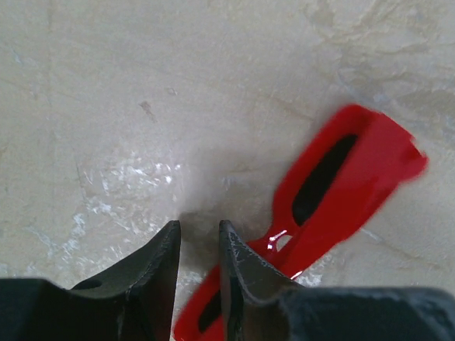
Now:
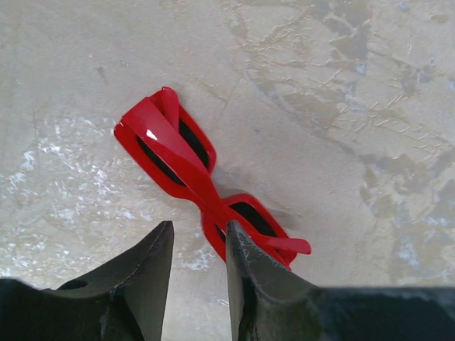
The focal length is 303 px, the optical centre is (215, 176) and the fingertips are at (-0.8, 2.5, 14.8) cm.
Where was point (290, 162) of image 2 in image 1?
[415, 192]
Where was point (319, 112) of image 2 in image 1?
out of view
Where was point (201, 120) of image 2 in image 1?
[280, 151]
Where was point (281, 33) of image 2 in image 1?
[386, 7]
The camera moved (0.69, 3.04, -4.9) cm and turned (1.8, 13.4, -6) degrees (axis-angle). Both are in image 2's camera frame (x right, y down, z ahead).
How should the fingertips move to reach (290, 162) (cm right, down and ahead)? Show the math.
In image 1: (415, 192)
Lens distortion: small
Without the rotation = (415, 192) rotated by (-1.8, -13.4, 6) degrees = (323, 214)
Parallax in y = 214 - 162 = 52 px
Pixels from centre = 214 - 176 = 38 px
Depth = (focal length * move down - pixels from centre * move ahead) / parallax = (303 * 3.04 - 38 * (-4.9)) / 52 = (921.12 - (-186.2)) / 52 = 1107.32 / 52 = 21.3 cm
Right of the camera = (x - centre x) * depth / focal length = (290 - 215) * 21.3 / 303 = 5.3 cm
Down from the camera = (y - centre y) * depth / focal length = (162 - 176) * 21.3 / 303 = -1.0 cm
From the fingertips = (right, down, depth) - fingertips = (5.3, -1.0, 21.3) - (-0.8, 2.5, 14.8) = (6.1, -3.5, 6.5) cm
Between the fingers? no
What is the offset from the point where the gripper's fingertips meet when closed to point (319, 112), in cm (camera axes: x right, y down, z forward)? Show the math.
In image 1: out of view, so can't triangulate
Estimated depth ≈ 21.1 cm
Right of the camera = (x - centre x) * depth / focal length = (319 - 215) * 21.1 / 303 = 7.2 cm
Down from the camera = (y - centre y) * depth / focal length = (112 - 176) * 21.1 / 303 = -4.5 cm
From the fingertips = (right, down, depth) - fingertips = (7.2, -4.5, 21.1) - (-0.8, 2.5, 14.8) = (8.0, -7.0, 6.3) cm
Between the fingers? no
